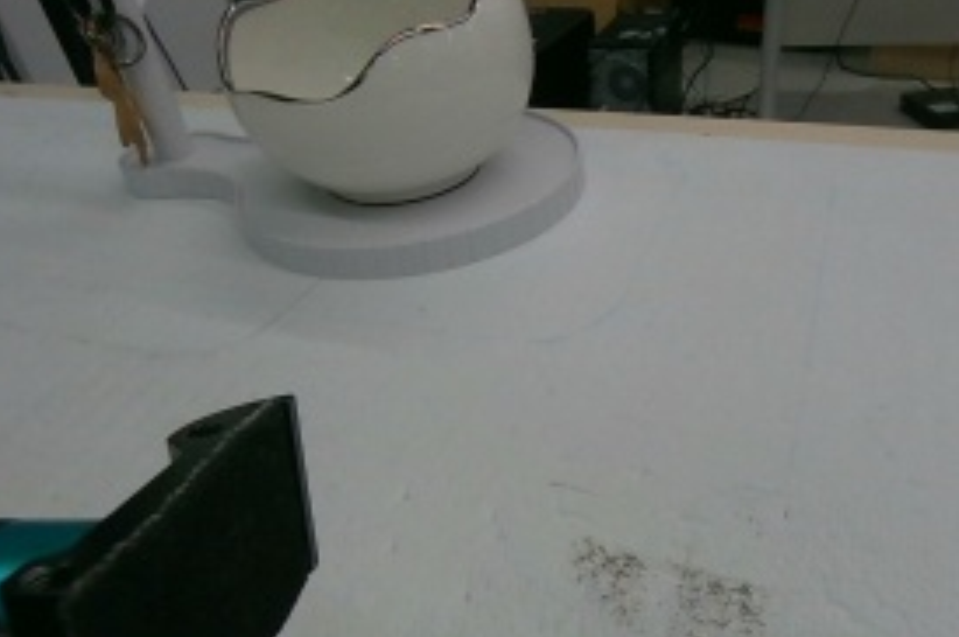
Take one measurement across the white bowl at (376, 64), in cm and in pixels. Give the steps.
Real span ≈ 12.4 cm
Edge pixels: (229, 89), (526, 89)
Span in pixels = 526 - 229 = 297 px
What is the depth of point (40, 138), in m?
0.48
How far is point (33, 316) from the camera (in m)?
0.32
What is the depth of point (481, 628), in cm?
18.7
